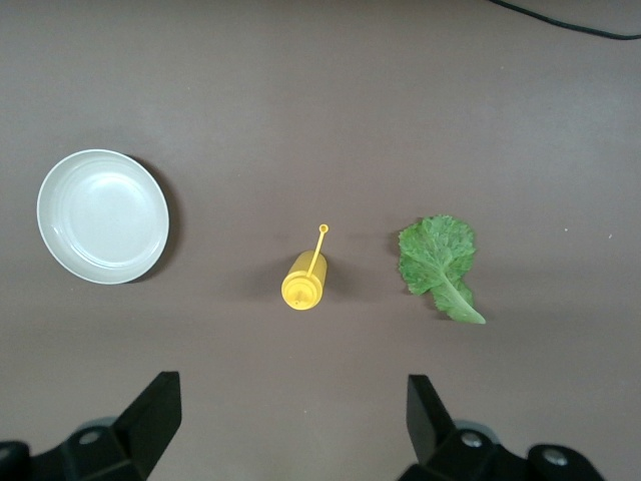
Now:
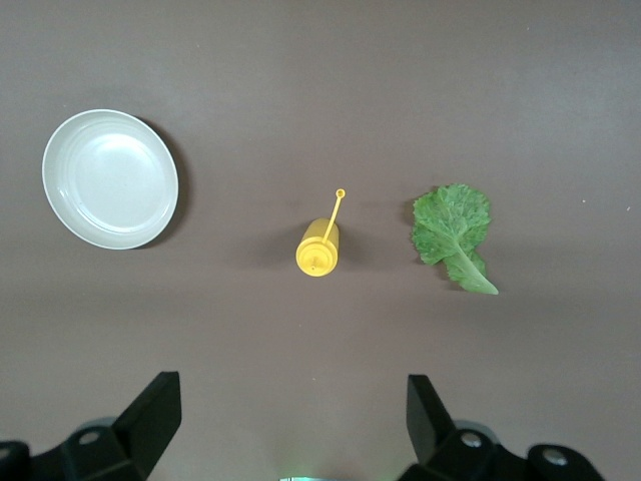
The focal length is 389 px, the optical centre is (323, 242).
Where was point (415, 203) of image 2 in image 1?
[400, 235]
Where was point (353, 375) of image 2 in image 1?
[344, 407]
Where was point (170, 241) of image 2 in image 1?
[161, 274]
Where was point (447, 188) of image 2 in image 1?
[431, 220]
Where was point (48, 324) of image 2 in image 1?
[39, 359]
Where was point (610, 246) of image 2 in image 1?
[594, 273]
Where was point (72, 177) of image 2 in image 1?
[66, 214]
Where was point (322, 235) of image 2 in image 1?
[306, 270]
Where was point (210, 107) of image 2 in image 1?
[200, 145]
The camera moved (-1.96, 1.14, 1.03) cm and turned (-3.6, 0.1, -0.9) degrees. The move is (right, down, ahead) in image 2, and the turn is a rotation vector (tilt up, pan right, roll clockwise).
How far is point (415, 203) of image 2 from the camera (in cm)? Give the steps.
In image 1: (400, 235)
Lens distortion: small
Without the rotation = (400, 235) rotated by (3.6, -0.1, 0.9) degrees = (400, 212)
Disparity in x = 400 - 415 = -15 px
Pixels from centre = 400 - 323 = 77 px
Depth = (focal length × move right - pixels from centre × move ahead) / disparity = (389 × (-1.96) - 77 × 1.03) / (-15) = (-762.44 - 79.31) / (-15) = -841.75 / (-15) = 56.1 cm
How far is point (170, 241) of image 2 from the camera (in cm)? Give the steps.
In image 1: (161, 274)
Lens distortion: small
Without the rotation = (161, 274) rotated by (3.6, -0.1, 0.9) degrees = (160, 247)
Disparity in x = 160 - 170 = -10 px
Pixels from centre = 160 - 323 = -163 px
Depth = (focal length × move right - pixels from centre × move ahead) / disparity = (389 × (-1.96) - (-163) × 1.03) / (-10) = (-762.44 - (-167.89)) / (-10) = -594.55 / (-10) = 59.5 cm
